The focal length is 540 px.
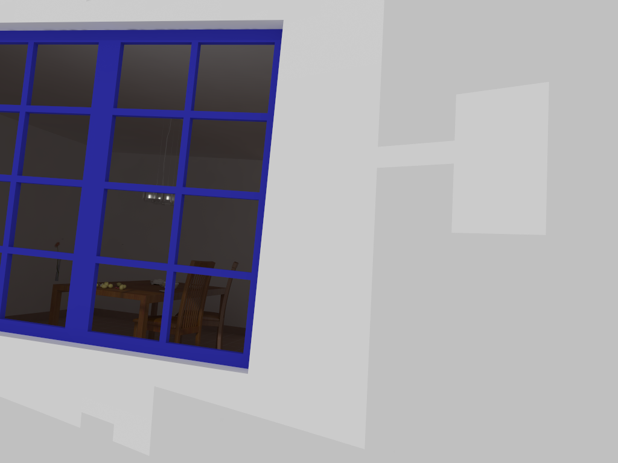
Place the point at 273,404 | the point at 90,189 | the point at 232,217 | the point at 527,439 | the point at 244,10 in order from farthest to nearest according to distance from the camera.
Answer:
the point at 232,217 > the point at 90,189 > the point at 244,10 > the point at 273,404 > the point at 527,439

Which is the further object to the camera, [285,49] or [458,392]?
[285,49]

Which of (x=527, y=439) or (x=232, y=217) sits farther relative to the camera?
(x=232, y=217)

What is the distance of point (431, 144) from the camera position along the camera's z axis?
201 cm

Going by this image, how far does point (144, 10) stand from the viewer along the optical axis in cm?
232

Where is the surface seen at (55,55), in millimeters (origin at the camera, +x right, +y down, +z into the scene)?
(-1881, -1309, 3968)

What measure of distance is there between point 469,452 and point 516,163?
41.3 inches

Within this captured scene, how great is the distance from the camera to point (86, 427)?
225 centimetres

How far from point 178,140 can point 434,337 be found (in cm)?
552

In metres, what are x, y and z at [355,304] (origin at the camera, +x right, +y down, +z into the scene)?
(0.18, 0.28, 2.03)

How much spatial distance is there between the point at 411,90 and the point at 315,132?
40 cm

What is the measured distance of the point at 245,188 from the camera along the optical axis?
7.70 metres

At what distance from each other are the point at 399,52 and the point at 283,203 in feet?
2.41

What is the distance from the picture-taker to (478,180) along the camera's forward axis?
1958 mm

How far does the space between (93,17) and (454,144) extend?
1672mm

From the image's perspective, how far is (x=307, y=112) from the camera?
2.13m

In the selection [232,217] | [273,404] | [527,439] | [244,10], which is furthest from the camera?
[232,217]

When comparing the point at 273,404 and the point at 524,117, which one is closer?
the point at 524,117

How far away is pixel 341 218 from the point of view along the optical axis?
206 centimetres

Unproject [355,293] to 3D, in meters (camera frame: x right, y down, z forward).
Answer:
(0.18, 0.24, 2.03)

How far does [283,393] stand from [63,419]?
38.9 inches

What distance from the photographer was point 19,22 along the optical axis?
2.47 m

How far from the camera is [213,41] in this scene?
7.65ft
